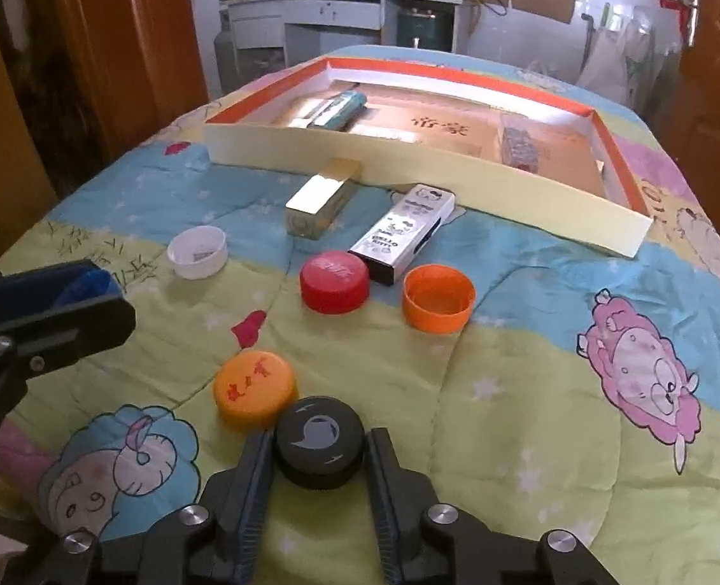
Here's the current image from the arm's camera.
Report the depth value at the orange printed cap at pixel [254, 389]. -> About 127 millimeters.
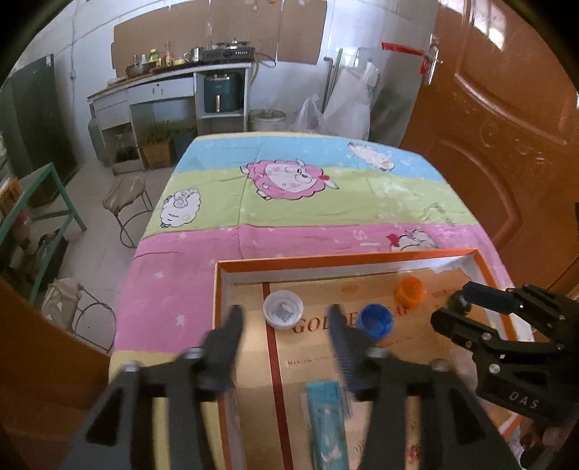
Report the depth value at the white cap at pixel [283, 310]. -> About 167 millimeters.
